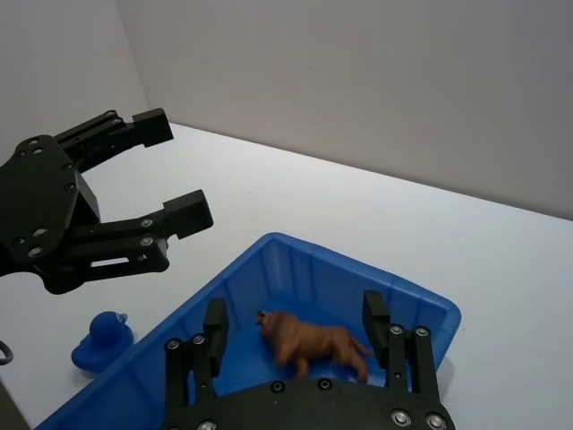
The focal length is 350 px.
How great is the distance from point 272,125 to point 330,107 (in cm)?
13.2

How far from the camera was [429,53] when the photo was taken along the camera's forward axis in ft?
1.366

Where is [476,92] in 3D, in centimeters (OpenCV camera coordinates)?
(22.4, -14.3, 40.8)

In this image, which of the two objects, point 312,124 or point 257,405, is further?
point 312,124

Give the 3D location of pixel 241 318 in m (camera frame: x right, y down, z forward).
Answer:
(-0.040, 0.095, 0.326)

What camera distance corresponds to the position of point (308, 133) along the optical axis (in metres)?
0.596

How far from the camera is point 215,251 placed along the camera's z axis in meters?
0.440

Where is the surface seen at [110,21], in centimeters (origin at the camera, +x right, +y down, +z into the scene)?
(-34.6, -38.7, 69.4)

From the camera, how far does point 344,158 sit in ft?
1.892

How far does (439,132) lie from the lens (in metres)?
0.459

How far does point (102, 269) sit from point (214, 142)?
0.572 m

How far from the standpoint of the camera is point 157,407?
0.269 meters

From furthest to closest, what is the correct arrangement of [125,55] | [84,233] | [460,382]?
[125,55], [460,382], [84,233]

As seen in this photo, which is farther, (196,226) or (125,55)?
(125,55)

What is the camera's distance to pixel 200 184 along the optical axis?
57.4 centimetres

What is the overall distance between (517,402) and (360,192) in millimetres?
308

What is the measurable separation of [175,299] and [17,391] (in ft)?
0.507

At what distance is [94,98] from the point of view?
0.722 meters

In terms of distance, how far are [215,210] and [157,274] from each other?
0.131m

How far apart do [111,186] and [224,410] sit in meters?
0.581

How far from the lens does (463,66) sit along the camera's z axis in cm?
40.2

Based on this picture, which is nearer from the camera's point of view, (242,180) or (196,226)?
(196,226)

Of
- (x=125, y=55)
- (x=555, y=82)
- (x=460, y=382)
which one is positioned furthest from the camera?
(x=125, y=55)
